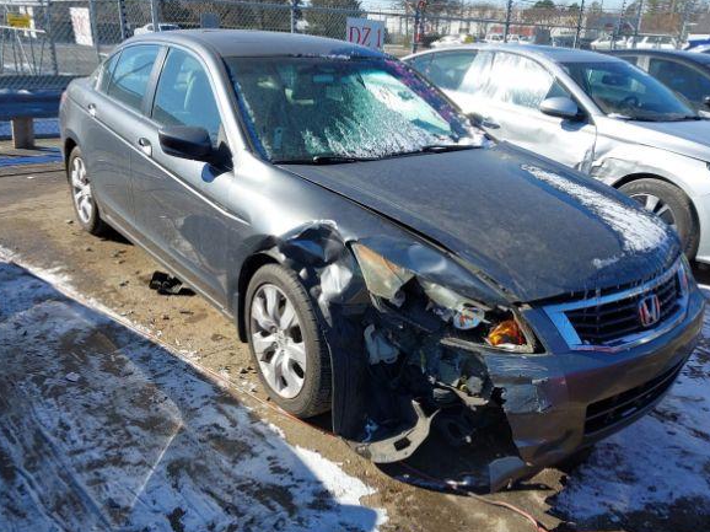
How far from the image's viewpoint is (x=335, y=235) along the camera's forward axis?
2.53 meters

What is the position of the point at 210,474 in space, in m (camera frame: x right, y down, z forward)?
(-0.61, 0.88, 2.60)

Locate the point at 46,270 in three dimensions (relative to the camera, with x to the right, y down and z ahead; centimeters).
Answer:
(-224, 4, 449)

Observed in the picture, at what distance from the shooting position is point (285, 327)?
2830 millimetres

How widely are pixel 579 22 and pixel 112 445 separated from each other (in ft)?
50.7

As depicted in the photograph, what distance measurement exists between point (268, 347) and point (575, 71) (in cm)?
423

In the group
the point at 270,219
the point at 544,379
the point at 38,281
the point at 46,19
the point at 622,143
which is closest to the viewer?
the point at 544,379

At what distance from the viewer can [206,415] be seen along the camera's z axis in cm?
297

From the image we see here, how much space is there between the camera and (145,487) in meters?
2.51

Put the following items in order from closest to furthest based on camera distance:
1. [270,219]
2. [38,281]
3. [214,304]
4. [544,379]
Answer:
[544,379], [270,219], [214,304], [38,281]

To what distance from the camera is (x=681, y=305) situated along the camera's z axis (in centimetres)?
271

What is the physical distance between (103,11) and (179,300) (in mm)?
11399

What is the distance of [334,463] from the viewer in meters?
2.72

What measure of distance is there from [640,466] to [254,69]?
9.25 feet

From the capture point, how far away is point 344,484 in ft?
8.53

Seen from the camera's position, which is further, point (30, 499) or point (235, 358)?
point (235, 358)

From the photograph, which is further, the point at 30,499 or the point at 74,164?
the point at 74,164

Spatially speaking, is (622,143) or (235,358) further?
(622,143)

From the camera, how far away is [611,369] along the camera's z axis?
2.22 m

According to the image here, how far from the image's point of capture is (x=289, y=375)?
9.45ft

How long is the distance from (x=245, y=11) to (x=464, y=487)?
15.1 m

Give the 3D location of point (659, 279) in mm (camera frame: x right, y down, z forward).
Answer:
(1273, 57, 2561)

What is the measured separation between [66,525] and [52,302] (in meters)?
2.05
